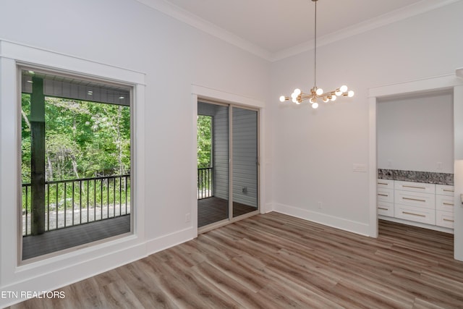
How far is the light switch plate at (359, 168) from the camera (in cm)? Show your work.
Opposite edges: (352, 167), (367, 167)
Physical size: about 25.1 cm
Size in the image = 367 - 352 = 15 px
Focal length: about 220 px
Depth = focal length * physical size / size in the image = 220 * 25.1 / 15 = 368.1 cm
